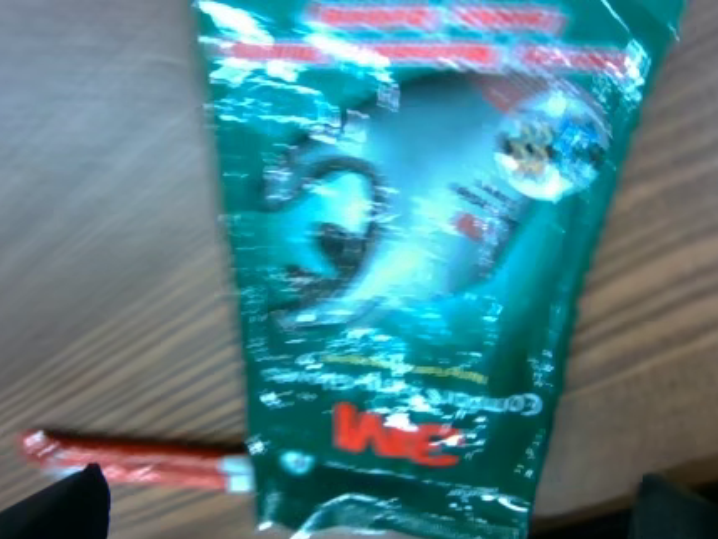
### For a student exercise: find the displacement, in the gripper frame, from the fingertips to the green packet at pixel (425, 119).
right 0.017 m / up 0.052 m / forward 0.101 m

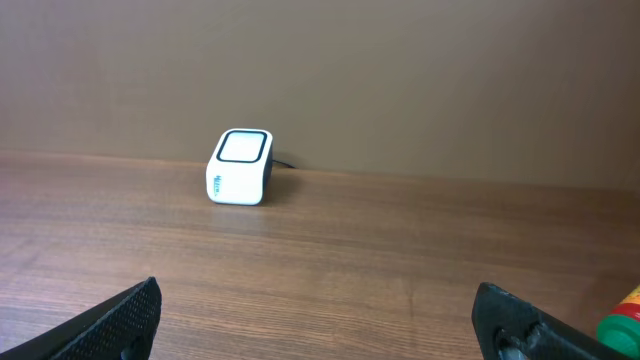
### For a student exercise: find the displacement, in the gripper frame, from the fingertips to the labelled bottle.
right 0.251 m / down 0.155 m / forward 0.124 m

